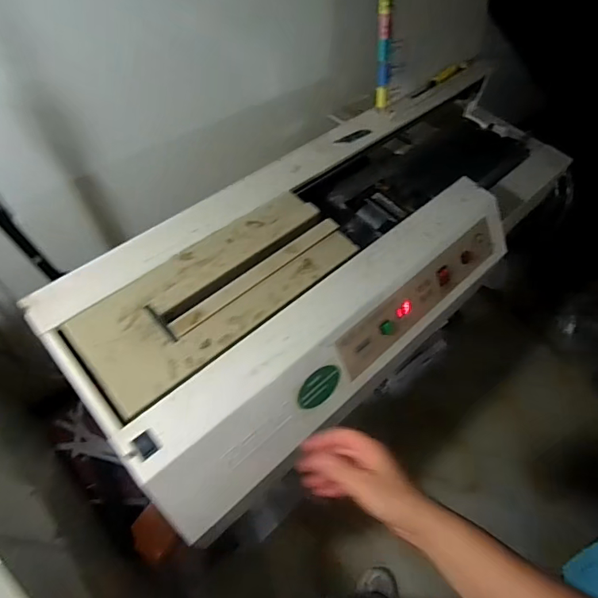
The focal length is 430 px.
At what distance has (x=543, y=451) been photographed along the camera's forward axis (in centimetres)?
147.4

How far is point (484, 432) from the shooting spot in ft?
5.208

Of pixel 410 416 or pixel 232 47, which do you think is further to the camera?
pixel 410 416

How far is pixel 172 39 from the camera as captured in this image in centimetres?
94.6

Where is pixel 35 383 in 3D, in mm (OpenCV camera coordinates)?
(-745, 239, 1209)

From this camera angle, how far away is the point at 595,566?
38.92 inches

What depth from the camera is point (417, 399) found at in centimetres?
175.0

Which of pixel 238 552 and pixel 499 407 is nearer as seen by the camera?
pixel 238 552

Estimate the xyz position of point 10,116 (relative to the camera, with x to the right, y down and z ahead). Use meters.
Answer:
(-0.539, -0.340, 0.795)

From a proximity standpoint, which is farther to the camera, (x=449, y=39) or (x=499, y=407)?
(x=499, y=407)

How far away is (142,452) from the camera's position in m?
0.530

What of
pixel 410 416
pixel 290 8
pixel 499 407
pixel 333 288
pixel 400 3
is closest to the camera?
pixel 333 288

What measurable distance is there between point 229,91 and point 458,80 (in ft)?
1.901

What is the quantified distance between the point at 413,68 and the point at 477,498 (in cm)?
145.2

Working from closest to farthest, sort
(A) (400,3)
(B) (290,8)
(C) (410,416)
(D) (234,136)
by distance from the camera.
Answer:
(A) (400,3) → (B) (290,8) → (D) (234,136) → (C) (410,416)

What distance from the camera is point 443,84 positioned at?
104.1cm

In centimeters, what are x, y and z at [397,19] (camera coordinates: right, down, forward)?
(21.2, -60.6, 92.4)

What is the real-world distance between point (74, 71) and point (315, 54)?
22.91 inches

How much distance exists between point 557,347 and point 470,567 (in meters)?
1.478

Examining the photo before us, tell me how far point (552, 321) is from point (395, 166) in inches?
44.95

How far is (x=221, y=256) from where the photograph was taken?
0.697 metres

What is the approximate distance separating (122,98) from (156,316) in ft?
1.954

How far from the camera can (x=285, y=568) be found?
4.013ft
